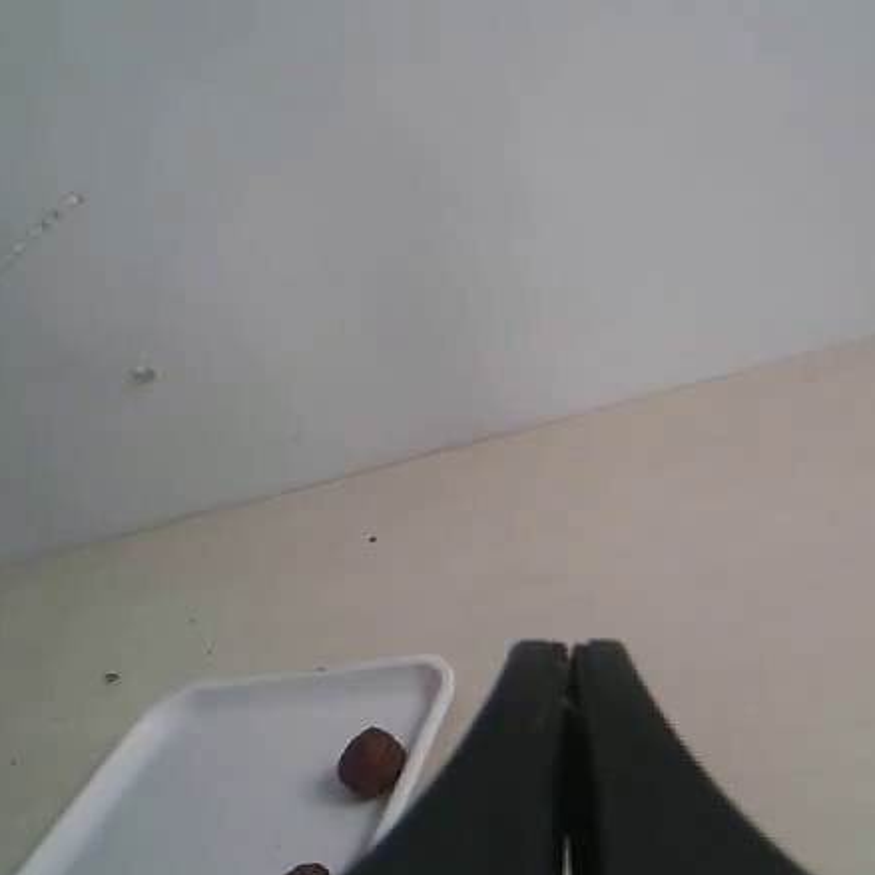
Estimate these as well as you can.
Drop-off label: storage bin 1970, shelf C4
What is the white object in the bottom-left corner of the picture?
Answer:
A shallow tray
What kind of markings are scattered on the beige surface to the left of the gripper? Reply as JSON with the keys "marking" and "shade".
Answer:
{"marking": "small specks", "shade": "dark"}
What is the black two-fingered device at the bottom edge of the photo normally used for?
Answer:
Gripping and picking up objects
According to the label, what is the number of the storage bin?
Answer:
1970
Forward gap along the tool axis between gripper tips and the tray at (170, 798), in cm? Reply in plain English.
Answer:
The forward distance from the fingertips along the tool axis to the tray at (170, 798) is 28.3 cm.
